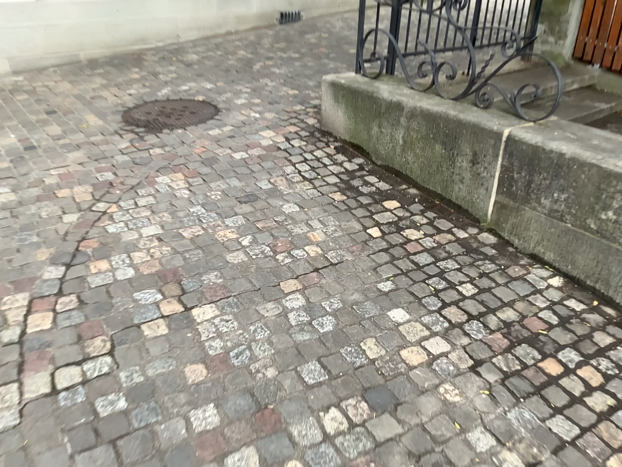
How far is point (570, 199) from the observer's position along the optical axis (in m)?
2.33

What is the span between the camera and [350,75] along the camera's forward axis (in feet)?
12.0

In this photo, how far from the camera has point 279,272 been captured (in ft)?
7.82

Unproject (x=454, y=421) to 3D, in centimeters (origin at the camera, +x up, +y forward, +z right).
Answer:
(-62, 171, 49)

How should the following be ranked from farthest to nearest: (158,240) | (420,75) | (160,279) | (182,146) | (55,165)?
(420,75)
(182,146)
(55,165)
(158,240)
(160,279)

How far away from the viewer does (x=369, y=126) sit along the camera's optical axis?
3408 mm

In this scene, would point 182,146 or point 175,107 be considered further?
point 175,107

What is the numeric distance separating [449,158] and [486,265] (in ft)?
2.24

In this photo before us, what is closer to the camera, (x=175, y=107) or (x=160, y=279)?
(x=160, y=279)

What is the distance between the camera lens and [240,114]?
4.16 meters

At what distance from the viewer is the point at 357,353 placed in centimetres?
196

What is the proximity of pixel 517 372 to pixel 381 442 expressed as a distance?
64cm

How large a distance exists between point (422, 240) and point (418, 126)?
751 millimetres

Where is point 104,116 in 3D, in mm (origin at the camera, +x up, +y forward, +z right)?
(926, 4078, -1595)

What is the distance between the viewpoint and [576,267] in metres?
2.40

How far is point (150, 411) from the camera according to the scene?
1675mm

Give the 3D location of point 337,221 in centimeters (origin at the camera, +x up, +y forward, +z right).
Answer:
(7, 281, 17)

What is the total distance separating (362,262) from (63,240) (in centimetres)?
147

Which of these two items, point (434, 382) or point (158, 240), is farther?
point (158, 240)

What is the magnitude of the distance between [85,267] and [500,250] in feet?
6.66

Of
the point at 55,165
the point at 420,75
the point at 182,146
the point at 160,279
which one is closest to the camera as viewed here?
the point at 160,279

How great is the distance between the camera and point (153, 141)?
3662 millimetres

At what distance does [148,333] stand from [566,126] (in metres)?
2.22
